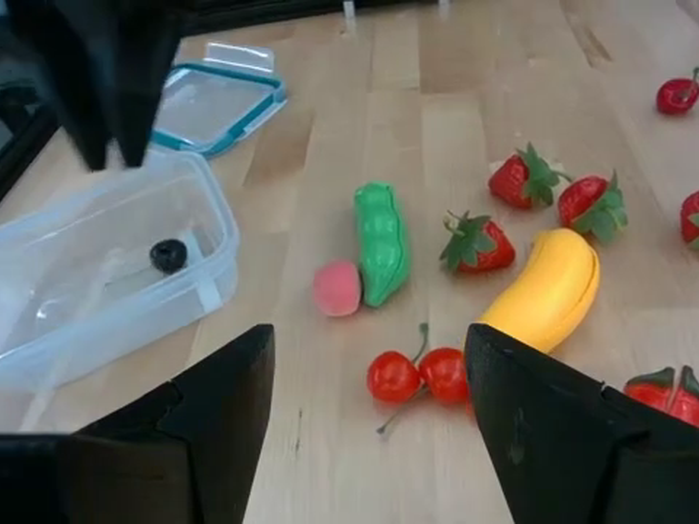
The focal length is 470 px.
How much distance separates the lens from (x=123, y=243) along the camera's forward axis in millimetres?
340

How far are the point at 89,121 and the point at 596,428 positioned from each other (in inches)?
9.68

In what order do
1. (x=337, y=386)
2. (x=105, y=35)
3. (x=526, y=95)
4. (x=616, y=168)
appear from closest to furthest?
(x=105, y=35), (x=337, y=386), (x=616, y=168), (x=526, y=95)

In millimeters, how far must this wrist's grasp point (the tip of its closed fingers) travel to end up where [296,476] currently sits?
140

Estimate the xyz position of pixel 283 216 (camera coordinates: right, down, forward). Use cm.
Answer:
(-4.8, -3.3, 34.0)

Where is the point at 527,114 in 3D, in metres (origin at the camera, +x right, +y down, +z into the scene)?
(0.138, -0.115, 0.372)

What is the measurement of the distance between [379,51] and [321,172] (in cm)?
18.9

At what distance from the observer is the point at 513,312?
0.228 meters

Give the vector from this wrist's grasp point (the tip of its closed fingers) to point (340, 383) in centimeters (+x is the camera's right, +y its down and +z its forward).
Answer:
(-1.1, 4.4, 13.8)

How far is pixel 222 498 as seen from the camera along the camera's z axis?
0.228ft

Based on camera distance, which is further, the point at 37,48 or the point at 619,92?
the point at 619,92

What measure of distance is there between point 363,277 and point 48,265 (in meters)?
0.231

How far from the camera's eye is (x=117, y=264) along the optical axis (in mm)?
335

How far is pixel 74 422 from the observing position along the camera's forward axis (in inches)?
10.06

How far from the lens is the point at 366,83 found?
1.450ft

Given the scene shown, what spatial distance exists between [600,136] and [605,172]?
0.134 ft

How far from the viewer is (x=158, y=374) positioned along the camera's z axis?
0.268m

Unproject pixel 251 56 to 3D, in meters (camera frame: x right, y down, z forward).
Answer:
(-0.100, -0.208, 0.472)

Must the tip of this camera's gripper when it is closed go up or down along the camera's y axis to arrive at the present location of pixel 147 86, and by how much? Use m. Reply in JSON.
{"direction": "up", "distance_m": 0.101}

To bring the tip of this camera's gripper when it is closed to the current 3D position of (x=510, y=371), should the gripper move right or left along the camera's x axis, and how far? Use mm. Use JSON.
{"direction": "right", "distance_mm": 23}

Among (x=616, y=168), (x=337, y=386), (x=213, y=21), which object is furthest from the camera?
(x=213, y=21)

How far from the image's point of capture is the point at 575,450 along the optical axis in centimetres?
6.7

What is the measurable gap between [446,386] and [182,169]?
226mm

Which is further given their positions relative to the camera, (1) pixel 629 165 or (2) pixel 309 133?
(2) pixel 309 133

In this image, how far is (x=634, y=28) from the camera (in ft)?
1.407

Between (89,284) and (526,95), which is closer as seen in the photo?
(89,284)

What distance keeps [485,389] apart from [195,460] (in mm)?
59
